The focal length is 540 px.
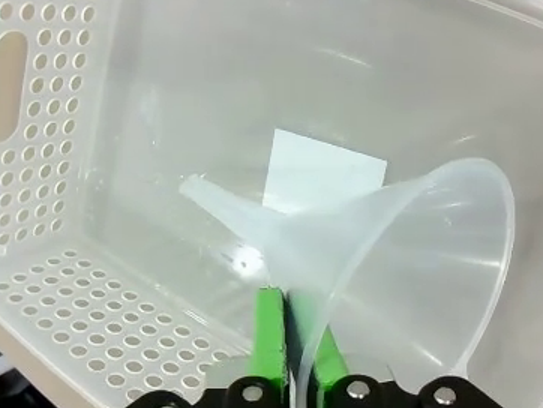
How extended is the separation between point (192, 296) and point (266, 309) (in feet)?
0.473

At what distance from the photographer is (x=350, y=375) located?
112mm

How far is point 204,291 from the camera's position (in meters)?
0.270

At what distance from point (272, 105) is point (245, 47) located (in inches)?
1.10

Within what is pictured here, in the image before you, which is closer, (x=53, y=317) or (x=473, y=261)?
(x=473, y=261)

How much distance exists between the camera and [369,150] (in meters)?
0.211

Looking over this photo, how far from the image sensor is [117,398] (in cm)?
22.0

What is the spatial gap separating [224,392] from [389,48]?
0.465ft

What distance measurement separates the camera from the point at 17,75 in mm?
229

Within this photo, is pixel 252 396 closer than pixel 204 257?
Yes

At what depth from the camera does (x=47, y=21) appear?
9.00 inches

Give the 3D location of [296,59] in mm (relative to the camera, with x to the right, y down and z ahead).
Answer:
(10, -59, 216)

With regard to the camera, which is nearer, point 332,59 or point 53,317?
point 332,59

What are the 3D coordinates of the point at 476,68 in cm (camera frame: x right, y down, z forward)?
(7.4, -4.8, 18.3)

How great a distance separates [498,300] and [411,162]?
0.207 feet

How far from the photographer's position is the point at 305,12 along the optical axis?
0.209m

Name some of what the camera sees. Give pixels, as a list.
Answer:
- clear funnel (431, 249)

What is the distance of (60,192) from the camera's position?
287 millimetres
